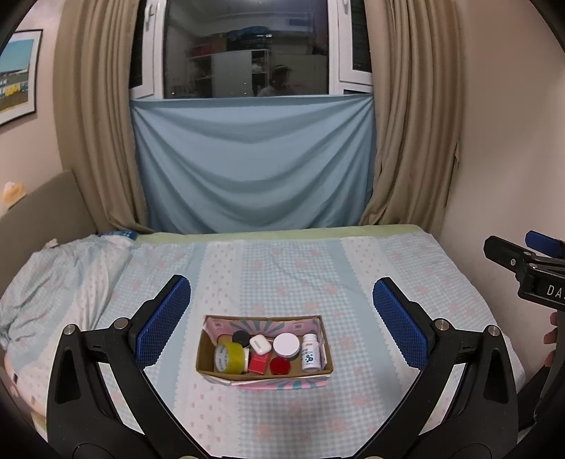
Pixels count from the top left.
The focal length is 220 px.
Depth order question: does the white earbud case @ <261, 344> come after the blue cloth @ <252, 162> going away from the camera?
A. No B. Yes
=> A. No
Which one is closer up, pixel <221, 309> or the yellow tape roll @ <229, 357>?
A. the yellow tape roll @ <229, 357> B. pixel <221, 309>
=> A. the yellow tape roll @ <229, 357>
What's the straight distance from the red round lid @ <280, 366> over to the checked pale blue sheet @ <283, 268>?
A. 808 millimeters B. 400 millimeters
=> B. 400 millimeters
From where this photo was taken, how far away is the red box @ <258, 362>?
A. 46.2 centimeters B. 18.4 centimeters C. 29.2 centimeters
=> A. 46.2 centimeters
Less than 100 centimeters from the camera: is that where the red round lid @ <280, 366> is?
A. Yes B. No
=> A. Yes
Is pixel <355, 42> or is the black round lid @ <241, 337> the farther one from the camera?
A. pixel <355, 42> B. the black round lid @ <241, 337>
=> A. pixel <355, 42>
